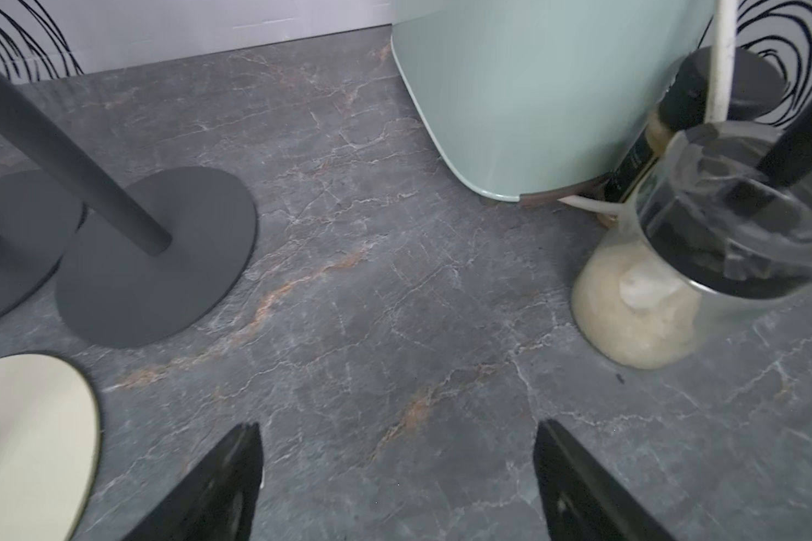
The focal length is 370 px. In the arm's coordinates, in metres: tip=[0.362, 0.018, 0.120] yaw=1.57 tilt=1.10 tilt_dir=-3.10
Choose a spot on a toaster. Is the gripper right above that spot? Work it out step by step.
Toaster: pixel (536, 46)
Going straight down, the gripper lands at: (415, 478)
Gap right in the picture ≈ 0.063 m
Gap up in the picture ≈ 0.150 m
Picture right, in the arm's axes = (cos(yaw), sin(yaw)) = (cos(1.57), sin(1.57)) = (0.001, 1.000)
Picture up, in the arm's axes = (-sin(yaw), cos(yaw)) = (-1.000, 0.001)
Move = gap right × picture right + gap up × picture up = 0.063 × (0.001, 1.000) + 0.150 × (-1.000, 0.001) = (-0.150, 0.063) m
New position = tip + move = (0.362, 0.018) + (-0.150, 0.063) = (0.212, 0.081) m
Distance to move = √((-0.150)² + 0.063²) = 0.163 m
Lined up (within 0.02 m)? 0.163 ≥ 0.02, so no
